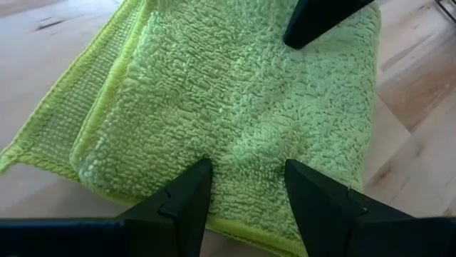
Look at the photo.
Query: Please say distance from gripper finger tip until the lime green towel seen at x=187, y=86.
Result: Approximately 2 inches.
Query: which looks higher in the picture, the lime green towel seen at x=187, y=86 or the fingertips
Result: The lime green towel seen at x=187, y=86.
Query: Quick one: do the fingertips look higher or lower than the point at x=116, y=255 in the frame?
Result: Higher.
